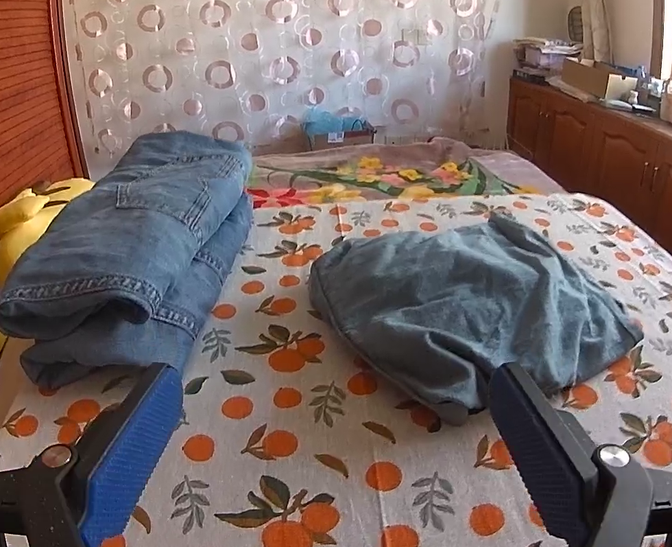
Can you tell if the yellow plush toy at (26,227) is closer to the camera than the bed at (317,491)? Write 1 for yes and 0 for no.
0

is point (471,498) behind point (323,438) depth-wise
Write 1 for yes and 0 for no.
0

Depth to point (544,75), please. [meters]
1.859 meters

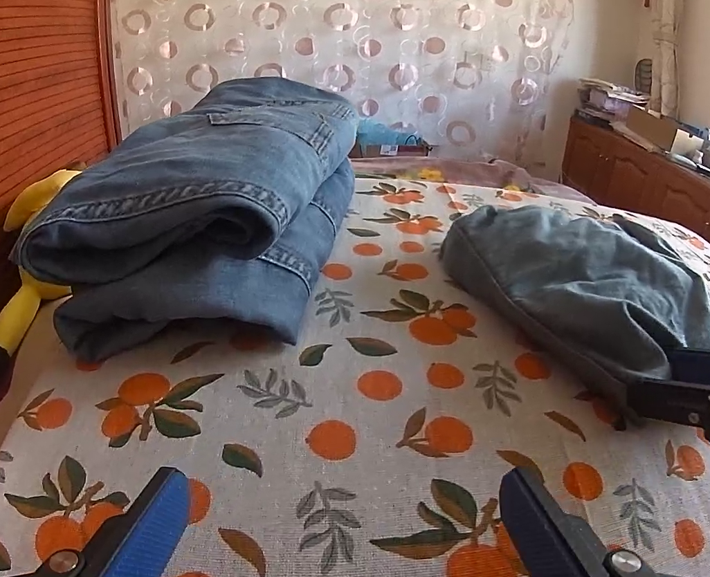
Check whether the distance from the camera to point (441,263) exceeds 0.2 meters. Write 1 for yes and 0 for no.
1

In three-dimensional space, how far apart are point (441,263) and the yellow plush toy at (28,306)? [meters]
0.633 meters

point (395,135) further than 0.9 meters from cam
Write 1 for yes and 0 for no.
1

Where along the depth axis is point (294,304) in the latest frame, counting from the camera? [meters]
0.223 meters

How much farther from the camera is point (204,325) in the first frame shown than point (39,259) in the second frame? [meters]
0.159 meters

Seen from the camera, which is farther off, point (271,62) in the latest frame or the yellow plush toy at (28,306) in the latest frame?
point (271,62) in the latest frame

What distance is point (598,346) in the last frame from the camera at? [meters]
0.193 meters

